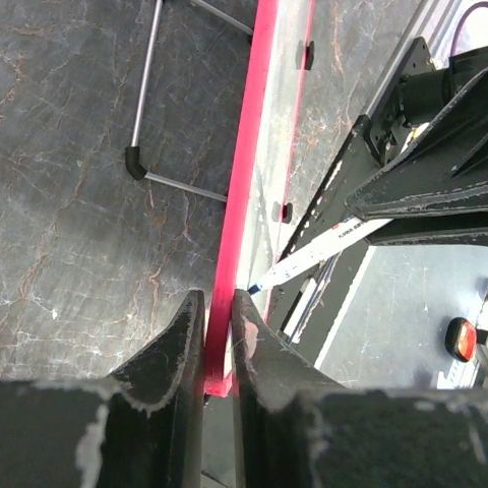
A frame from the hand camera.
> right of the claw: the white marker? Answer in JSON.
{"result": true}
